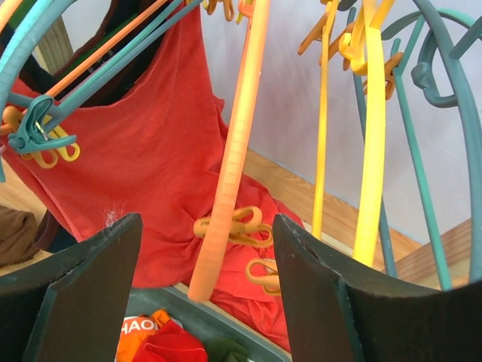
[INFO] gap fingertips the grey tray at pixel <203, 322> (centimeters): 45
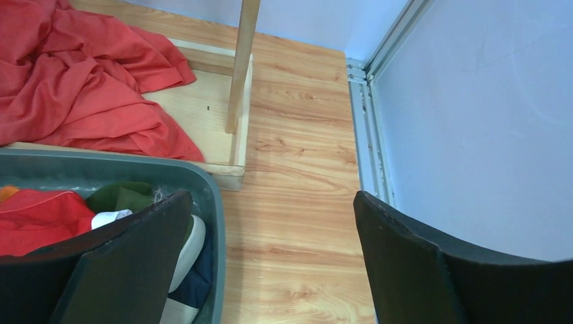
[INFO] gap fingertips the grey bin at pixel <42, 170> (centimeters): 35
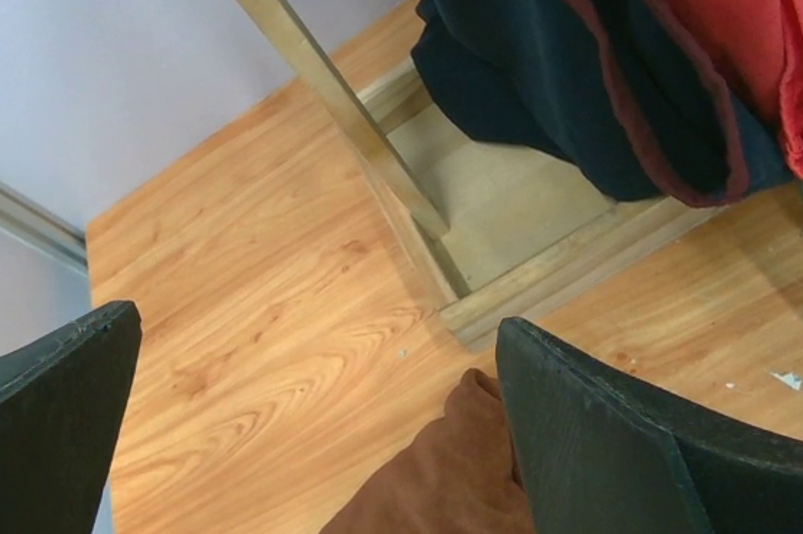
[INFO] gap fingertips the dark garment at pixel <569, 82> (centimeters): 19
